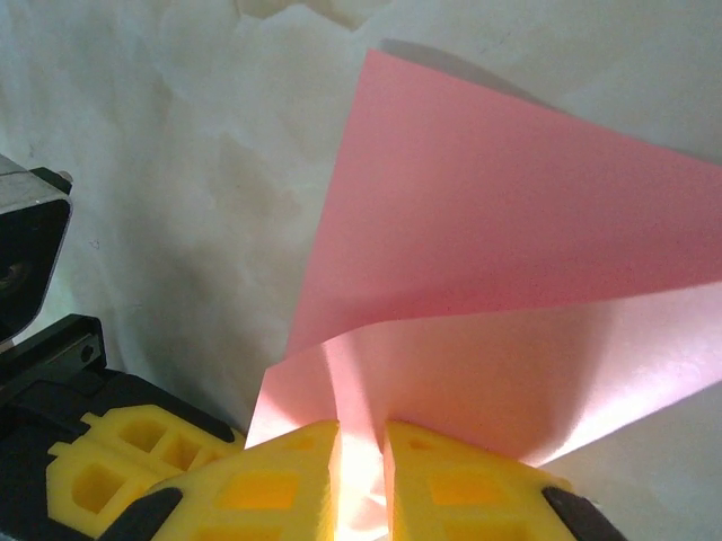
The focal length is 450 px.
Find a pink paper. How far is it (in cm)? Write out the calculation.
Pixel: (477, 202)
Edges: (306, 278), (683, 397)
Apparent span = sqrt((683 - 306)^2 + (397 - 278)^2) = 395 px
True span: about 7.7 cm
Distance = focal length * true span / apparent span = 450 * 7.7 / 395 = 8.8 cm
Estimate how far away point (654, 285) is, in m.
0.067
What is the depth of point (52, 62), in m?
0.161
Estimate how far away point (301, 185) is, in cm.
10.4
